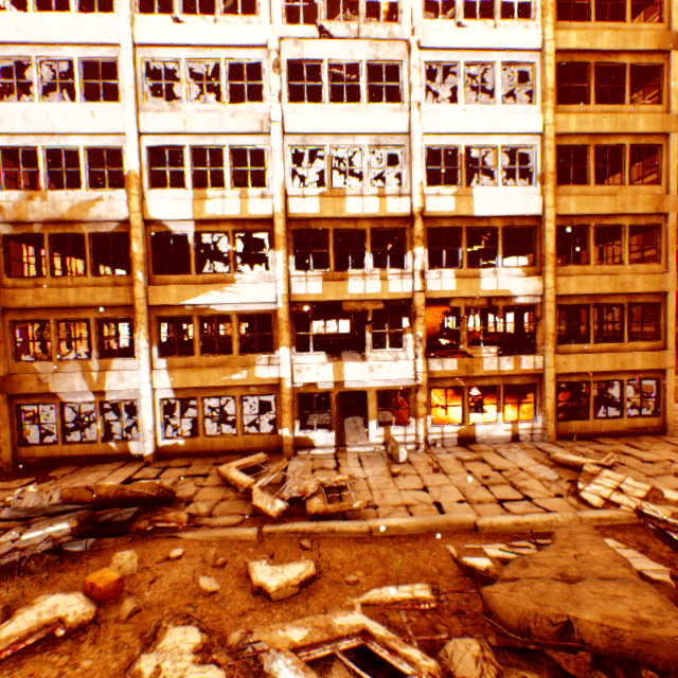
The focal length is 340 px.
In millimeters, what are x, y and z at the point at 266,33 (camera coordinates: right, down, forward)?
(-2555, -10762, 11938)

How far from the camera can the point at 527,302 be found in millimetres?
13016

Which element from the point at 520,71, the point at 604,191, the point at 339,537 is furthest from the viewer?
the point at 520,71

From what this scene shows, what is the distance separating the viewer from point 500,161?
501 inches

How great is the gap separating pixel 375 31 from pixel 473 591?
16695 mm

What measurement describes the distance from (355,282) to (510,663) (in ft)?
34.1

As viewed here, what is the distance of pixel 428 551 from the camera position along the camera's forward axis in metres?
7.00

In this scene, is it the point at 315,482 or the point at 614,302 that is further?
the point at 614,302

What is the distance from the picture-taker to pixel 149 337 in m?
12.2

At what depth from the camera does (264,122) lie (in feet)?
39.6

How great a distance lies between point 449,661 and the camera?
4.21 m

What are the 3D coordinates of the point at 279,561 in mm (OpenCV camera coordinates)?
(-1167, 4348, 6609)

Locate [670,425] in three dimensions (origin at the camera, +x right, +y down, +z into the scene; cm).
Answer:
(1311, 342, 1343)

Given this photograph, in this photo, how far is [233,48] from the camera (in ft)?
39.4

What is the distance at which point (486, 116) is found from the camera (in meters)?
12.5

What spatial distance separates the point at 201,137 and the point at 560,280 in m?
14.3

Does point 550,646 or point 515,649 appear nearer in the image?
point 550,646

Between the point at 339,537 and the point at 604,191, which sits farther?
the point at 604,191

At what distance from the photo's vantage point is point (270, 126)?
11922 millimetres

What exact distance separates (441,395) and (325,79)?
15759 millimetres

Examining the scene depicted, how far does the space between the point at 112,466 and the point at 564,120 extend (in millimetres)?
20666

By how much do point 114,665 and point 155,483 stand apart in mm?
3777

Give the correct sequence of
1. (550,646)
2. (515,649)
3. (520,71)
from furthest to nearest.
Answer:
(520,71) > (515,649) > (550,646)
